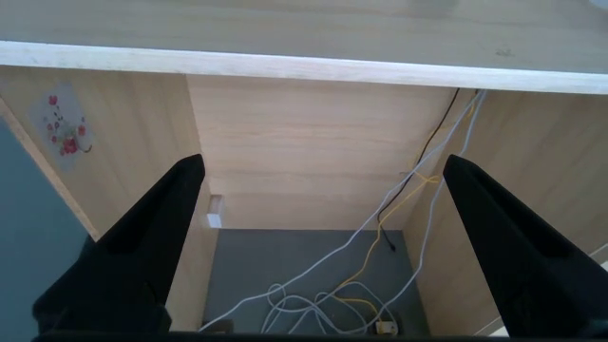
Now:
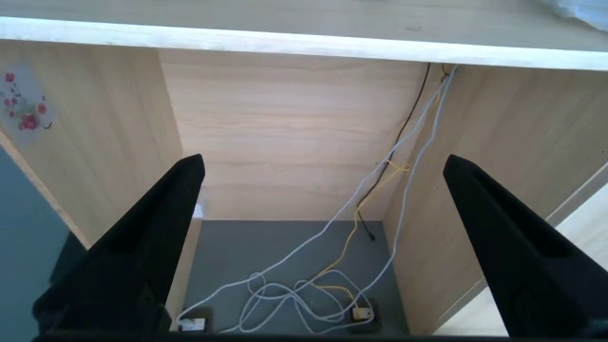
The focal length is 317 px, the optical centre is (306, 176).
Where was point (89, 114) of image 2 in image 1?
[124, 132]
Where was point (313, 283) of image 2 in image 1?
[334, 295]
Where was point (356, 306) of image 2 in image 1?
[380, 320]
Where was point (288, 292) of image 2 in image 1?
[309, 304]
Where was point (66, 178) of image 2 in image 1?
[102, 202]
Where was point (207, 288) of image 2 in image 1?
[227, 300]
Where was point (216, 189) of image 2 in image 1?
[235, 197]
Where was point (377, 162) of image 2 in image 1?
[402, 173]
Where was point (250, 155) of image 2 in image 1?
[272, 165]
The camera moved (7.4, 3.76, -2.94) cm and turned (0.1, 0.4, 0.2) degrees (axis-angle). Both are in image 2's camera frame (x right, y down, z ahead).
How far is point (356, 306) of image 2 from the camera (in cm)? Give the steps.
Match in image 1: (380, 320)
Lens distortion: small
Corrected for the turn = (380, 320) rotated by (-0.1, -0.4, -0.2) degrees = (378, 320)
Parallax in x = 378 - 356 = 22 px
Pixels from centre = 378 - 306 = 72 px
Depth = (focal length · move right - pixels from centre · move ahead) / parallax = (317 · 7.4 - 72 · (-2.94)) / 22 = (2345.8 - (-211.68)) / 22 = 2557.48 / 22 = 116.2 cm
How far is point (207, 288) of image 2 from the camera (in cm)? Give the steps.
Match in image 1: (227, 300)
Lens distortion: small
Corrected for the turn = (227, 300) rotated by (-0.1, -0.4, -0.2) degrees = (225, 301)
Parallax in x = 225 - 207 = 18 px
Pixels from centre = 225 - 306 = -81 px
Depth = (focal length · move right - pixels from centre · move ahead) / parallax = (317 · 7.4 - (-81) · (-2.94)) / 18 = (2345.8 - 238.14) / 18 = 2107.66 / 18 = 117.1 cm
